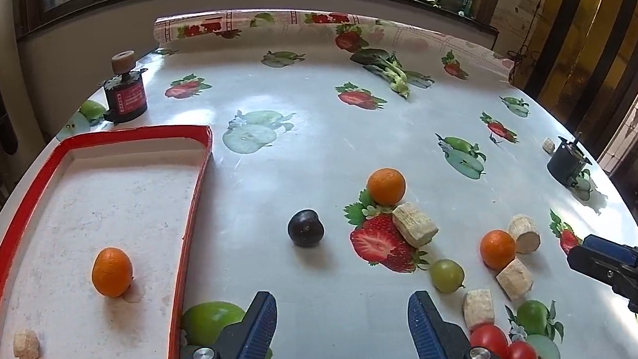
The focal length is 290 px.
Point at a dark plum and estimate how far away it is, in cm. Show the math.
Position in the image: (305, 228)
Edges: (297, 212), (313, 247)
Span in pixels = √((313 − 297)² + (247 − 212)²) = 38 px
Physical span ≈ 2.9 cm
Distance from the camera = focal length × physical span / span in pixels = 290 × 2.9 / 38 = 22.1 cm
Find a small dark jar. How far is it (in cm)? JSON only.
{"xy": [125, 93], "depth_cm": 27.2}
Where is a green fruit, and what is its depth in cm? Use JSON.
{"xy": [447, 275], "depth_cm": 20.9}
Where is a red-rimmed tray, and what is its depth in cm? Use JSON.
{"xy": [150, 227], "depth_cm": 20.7}
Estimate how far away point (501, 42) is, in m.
1.144
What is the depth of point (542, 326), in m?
0.212
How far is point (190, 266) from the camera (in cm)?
19.6
